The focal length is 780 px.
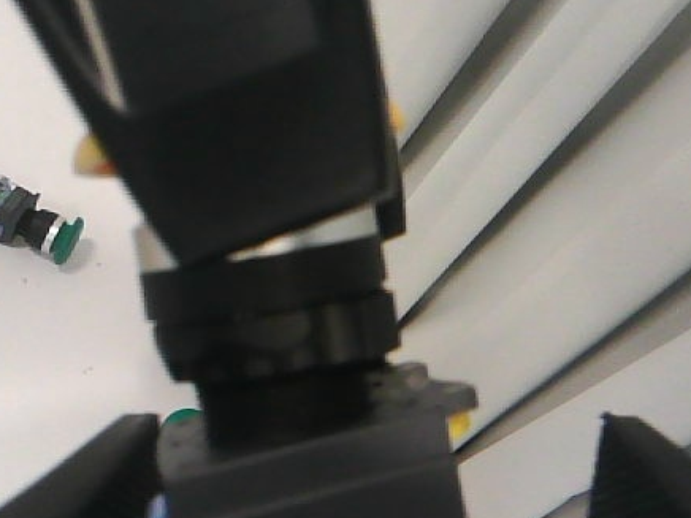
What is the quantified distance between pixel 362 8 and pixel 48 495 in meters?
0.063

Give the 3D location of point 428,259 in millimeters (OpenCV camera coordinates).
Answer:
(68, 0, 631)

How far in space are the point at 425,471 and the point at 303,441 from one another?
0.013 meters

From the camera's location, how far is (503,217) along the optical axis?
614 mm

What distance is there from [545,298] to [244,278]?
0.477m

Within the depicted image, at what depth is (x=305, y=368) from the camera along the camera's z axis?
83mm

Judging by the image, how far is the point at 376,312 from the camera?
0.086 metres

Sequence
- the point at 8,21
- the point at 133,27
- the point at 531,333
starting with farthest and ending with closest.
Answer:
the point at 8,21
the point at 531,333
the point at 133,27

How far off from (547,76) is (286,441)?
18.25 inches

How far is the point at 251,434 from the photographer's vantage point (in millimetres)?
85

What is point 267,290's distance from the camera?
0.082 metres

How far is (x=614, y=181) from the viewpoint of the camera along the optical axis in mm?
491

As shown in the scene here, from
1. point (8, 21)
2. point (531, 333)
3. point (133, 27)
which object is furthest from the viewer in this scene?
point (8, 21)

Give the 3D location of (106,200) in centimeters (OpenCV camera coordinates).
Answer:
(-19.2, -4.7, 64.5)

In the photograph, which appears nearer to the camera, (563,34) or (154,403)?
(563,34)

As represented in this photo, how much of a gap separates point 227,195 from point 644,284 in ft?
1.499

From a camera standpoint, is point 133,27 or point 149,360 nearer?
point 133,27

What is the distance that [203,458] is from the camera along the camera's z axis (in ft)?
0.271

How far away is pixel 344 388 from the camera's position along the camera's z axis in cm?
8.7

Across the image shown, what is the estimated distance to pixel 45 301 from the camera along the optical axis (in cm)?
56.2

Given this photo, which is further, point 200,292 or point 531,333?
point 531,333

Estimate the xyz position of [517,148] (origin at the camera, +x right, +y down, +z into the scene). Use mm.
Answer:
(119, -76, 536)
